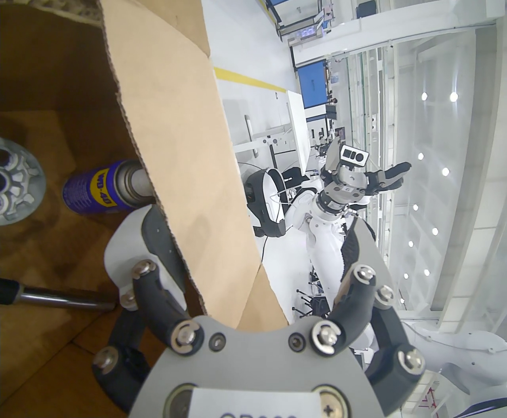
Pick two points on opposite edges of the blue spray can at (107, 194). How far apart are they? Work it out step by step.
True span ≈ 4.0 cm
Edge pixels: (99, 168), (113, 212)
Apparent span = √((113 - 99)² + (212 - 168)²) = 46 px
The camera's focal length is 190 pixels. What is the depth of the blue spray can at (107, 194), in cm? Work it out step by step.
Depth = focal length · true span / apparent span = 190 · 4.0 / 46 = 16.5 cm
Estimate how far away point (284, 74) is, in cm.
450.4
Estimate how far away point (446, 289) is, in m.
5.77
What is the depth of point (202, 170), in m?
0.15
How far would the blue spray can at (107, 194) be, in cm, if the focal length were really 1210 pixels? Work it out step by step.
Depth = focal length · true span / apparent span = 1210 · 4.0 / 46 = 105.2 cm
